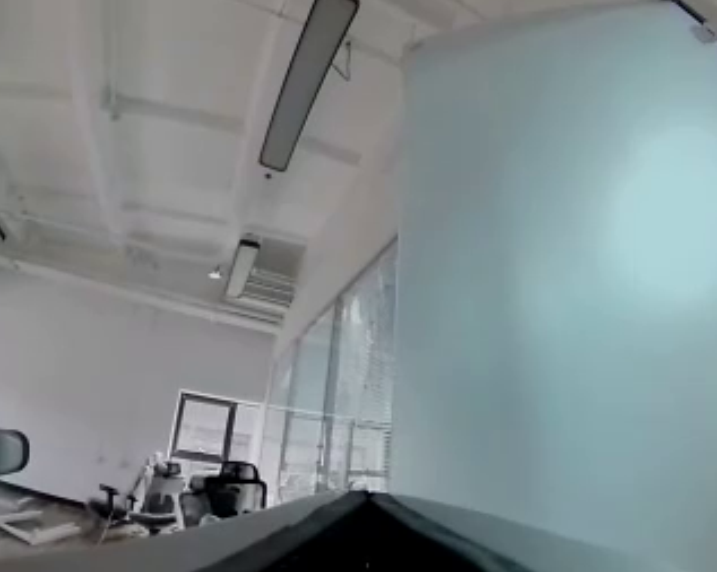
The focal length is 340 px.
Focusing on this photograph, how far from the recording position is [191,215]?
392.9 cm

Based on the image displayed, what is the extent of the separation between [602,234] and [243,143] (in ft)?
10.41

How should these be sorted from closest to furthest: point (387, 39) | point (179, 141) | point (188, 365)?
1. point (387, 39)
2. point (179, 141)
3. point (188, 365)

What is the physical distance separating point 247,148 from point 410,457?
321.1 cm

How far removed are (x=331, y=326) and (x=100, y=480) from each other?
3676mm

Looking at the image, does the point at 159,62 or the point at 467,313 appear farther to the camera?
the point at 159,62

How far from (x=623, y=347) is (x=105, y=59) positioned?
3.45 metres

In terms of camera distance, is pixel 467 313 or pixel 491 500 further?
pixel 467 313

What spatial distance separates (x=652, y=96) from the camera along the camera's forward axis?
55.2 cm

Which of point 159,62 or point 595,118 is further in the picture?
point 159,62

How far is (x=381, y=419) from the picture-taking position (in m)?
1.60

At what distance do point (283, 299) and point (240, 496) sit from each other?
8.422ft

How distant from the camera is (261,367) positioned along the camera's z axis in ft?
15.79

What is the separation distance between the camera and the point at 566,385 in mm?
401

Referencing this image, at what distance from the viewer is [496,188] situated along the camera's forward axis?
1.958ft

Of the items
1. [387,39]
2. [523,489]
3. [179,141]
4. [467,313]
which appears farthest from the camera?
[179,141]

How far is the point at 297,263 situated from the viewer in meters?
4.63

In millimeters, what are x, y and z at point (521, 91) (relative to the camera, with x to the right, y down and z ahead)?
(372, -462, 699)

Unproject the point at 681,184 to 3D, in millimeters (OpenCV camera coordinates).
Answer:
(561, -193, 448)

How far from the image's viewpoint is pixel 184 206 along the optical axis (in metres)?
3.78

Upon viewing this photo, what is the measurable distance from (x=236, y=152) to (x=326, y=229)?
4.114 feet

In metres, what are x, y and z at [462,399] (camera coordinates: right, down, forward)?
(0.146, 0.159, 0.450)

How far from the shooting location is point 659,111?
529 millimetres
